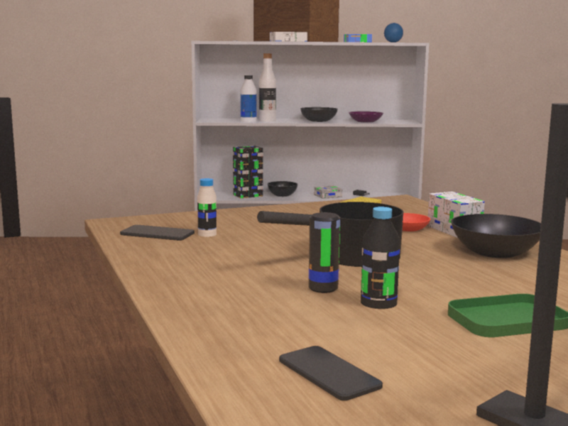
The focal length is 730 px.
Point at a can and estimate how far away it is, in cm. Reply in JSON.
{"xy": [324, 252], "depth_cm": 124.3}
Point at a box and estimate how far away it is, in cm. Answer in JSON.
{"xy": [450, 209], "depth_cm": 165.3}
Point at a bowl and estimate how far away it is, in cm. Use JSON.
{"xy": [496, 226], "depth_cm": 159.4}
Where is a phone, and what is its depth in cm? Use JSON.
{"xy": [157, 232], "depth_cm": 163.1}
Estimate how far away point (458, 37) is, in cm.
394.3
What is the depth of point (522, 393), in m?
0.902
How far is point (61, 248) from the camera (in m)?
3.921
